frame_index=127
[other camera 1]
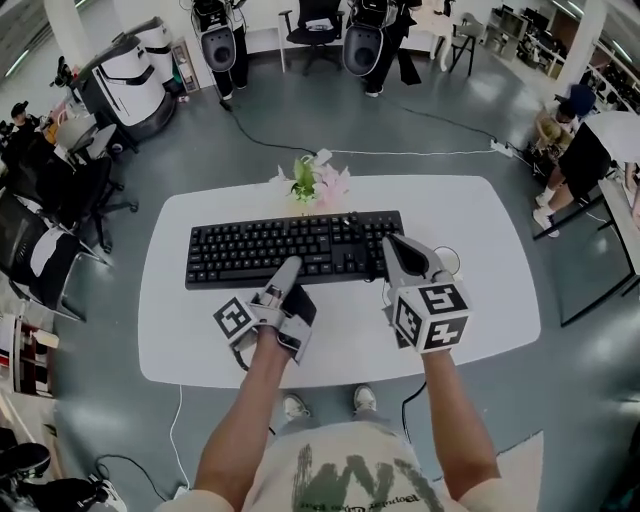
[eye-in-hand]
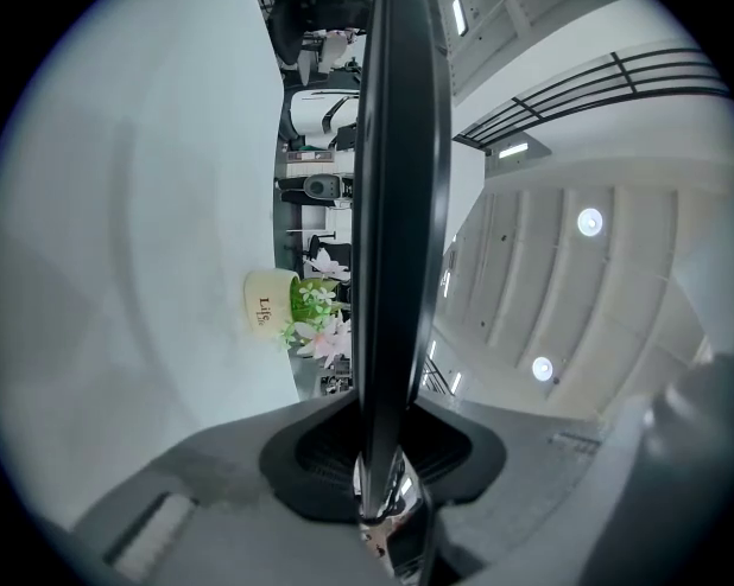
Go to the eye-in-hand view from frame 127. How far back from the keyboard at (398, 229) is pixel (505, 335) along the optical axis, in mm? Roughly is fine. 4439 mm
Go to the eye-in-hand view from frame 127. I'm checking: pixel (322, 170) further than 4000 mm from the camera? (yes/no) no
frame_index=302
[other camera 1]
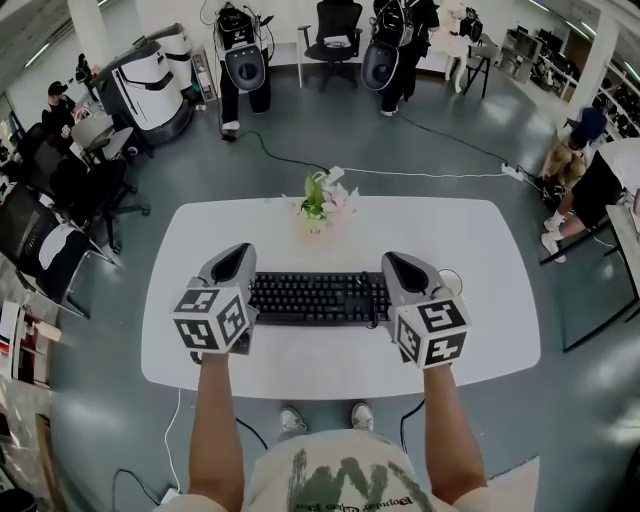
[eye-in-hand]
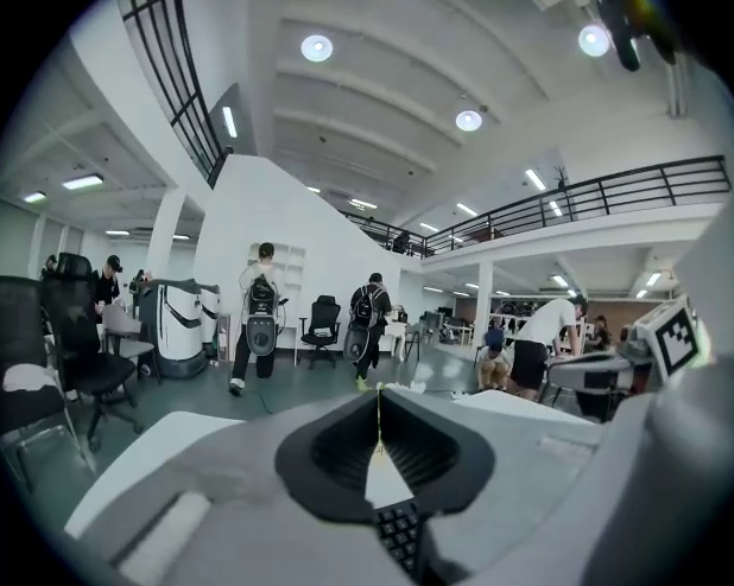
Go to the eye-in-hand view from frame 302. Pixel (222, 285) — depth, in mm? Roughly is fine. 2369 mm
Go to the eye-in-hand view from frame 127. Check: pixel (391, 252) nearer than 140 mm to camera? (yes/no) yes
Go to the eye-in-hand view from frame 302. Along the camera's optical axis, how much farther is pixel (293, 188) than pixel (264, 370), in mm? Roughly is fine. 945 mm
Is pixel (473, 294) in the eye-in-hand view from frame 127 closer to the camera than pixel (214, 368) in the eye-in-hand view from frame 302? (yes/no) no
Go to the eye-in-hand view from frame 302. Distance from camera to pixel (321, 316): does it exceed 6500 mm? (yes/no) no
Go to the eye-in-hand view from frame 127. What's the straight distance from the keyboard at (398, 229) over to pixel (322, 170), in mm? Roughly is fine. 2758 mm
